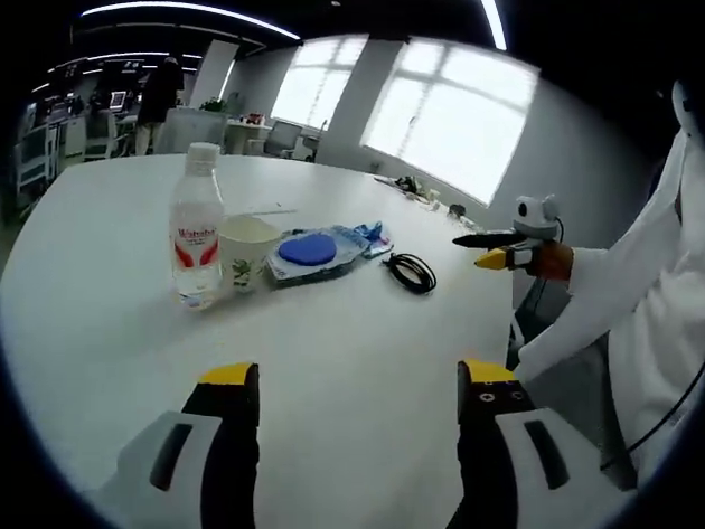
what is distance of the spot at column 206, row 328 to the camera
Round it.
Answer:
21 centimetres
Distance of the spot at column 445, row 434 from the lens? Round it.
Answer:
20 centimetres
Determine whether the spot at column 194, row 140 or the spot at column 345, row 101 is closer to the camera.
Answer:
the spot at column 194, row 140
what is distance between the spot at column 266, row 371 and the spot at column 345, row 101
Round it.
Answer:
340 centimetres
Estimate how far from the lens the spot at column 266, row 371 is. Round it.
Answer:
20 centimetres
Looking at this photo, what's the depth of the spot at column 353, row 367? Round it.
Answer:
25 centimetres
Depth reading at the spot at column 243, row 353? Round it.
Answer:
21 centimetres
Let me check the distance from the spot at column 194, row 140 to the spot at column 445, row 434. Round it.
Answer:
174 centimetres
